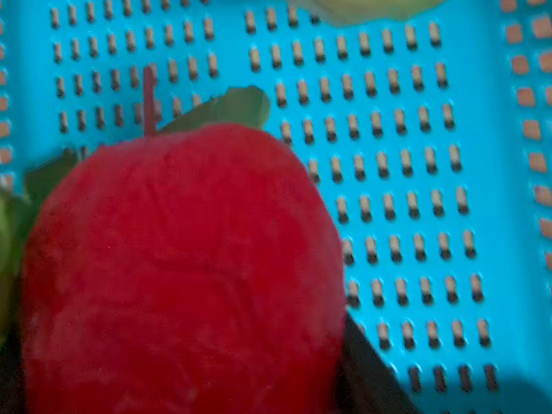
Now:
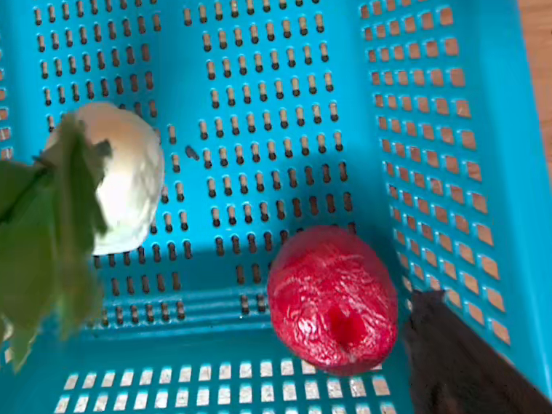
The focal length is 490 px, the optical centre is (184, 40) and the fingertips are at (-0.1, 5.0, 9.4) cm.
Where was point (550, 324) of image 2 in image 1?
out of view
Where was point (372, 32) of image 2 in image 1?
[537, 96]
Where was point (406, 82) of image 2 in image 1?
out of view
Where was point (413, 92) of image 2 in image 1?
out of view
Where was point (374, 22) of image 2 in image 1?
[541, 83]
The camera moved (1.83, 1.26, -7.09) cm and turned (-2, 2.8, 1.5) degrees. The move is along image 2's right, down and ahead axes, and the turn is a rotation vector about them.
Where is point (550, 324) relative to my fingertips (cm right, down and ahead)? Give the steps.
In image 1: out of view, so can't triangulate
Depth ≈ 15.4 cm
Right of the camera ≈ 11.5 cm
Down from the camera ≈ 8.4 cm
From the fingertips = (right, down, depth) - fingertips = (11.5, 8.4, 15.4) - (-0.1, 5.0, 9.4) = (11.6, 3.4, 6.0) cm
Between the fingers? no
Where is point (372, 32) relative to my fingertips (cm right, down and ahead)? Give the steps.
In image 1: (537, 96)
Lens distortion: small
Without the rotation = (537, 96) rotated by (2, -2.8, -1.5) degrees = (502, 69)
Parallax in x = 502 - 372 = 130 px
Pixels from centre = 502 - 184 = 318 px
Depth = (focal length · move right - pixels from centre · move ahead) / parallax = (490 · 1.83 - 318 · (-7.09)) / 130 = (896.7 - (-2254.62)) / 130 = 3151.32 / 130 = 24.2 cm
Right of the camera = (x - centre x) · depth / focal length = (372 - 184) · 24.2 / 490 = 9.3 cm
Down from the camera = (y - centre y) · depth / focal length = (32 - 40) · 24.2 / 490 = -0.4 cm
From the fingertips = (right, down, depth) - fingertips = (9.3, -0.4, 24.2) - (-0.1, 5.0, 9.4) = (9.4, -5.4, 14.8) cm
Between the fingers? no
